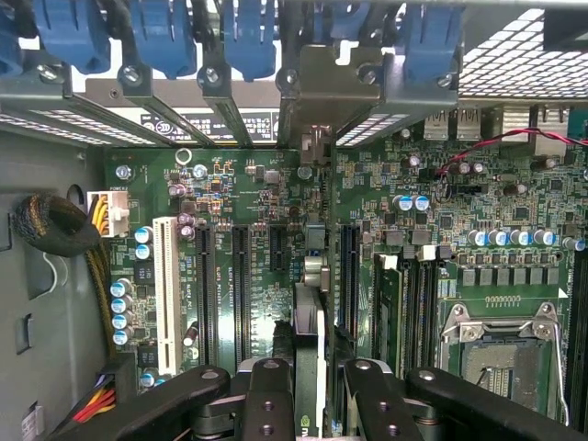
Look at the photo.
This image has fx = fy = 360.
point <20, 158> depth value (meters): 0.142
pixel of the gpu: <308, 358>
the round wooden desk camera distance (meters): Can't see any round wooden desk.
